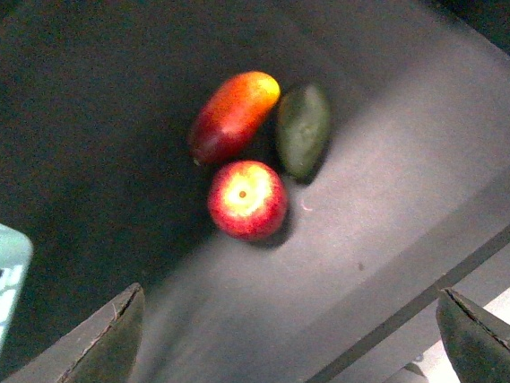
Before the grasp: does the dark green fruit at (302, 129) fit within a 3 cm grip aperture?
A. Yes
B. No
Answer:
B
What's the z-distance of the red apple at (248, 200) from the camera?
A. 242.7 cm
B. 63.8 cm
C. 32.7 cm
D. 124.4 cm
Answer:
C
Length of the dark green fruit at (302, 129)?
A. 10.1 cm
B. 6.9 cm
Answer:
A
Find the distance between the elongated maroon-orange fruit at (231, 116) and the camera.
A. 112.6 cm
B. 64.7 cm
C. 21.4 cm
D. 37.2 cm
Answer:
D
